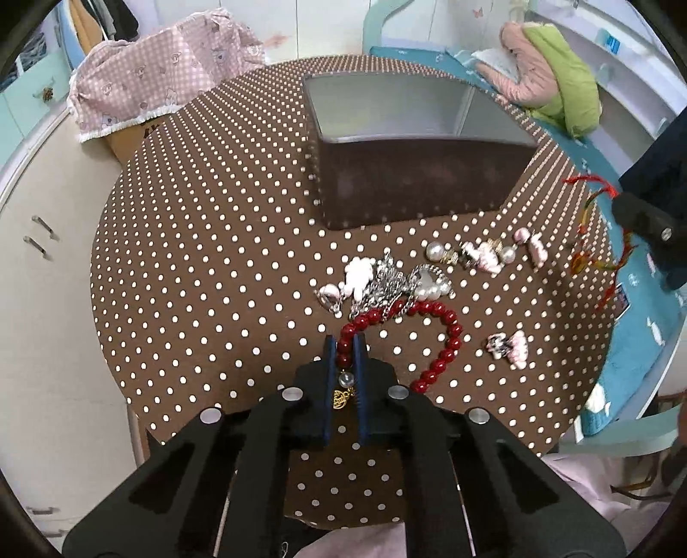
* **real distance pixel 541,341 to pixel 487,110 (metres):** 0.177
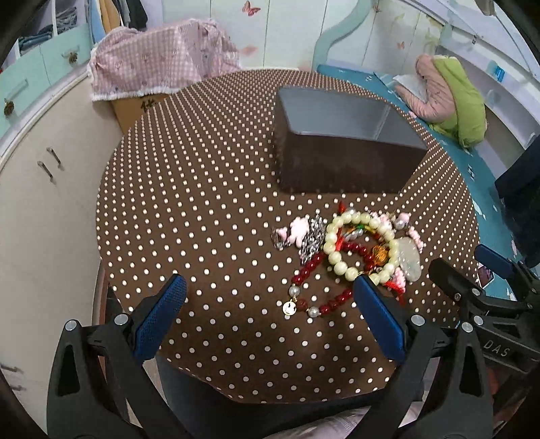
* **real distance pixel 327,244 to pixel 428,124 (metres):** 1.389
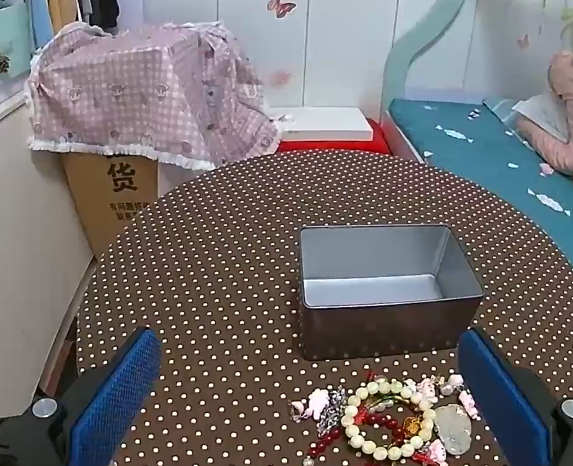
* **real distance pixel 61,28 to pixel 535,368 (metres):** 1.429
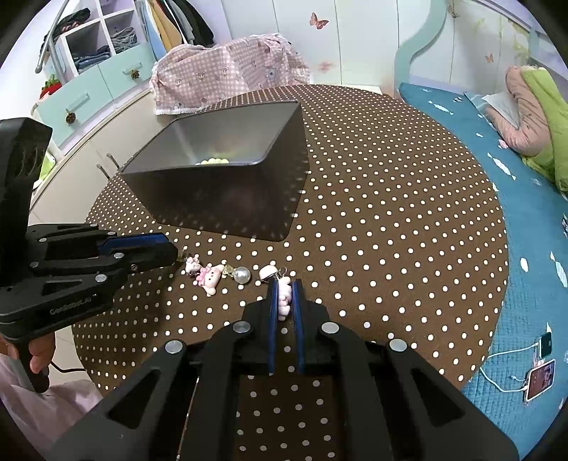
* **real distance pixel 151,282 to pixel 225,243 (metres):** 0.074
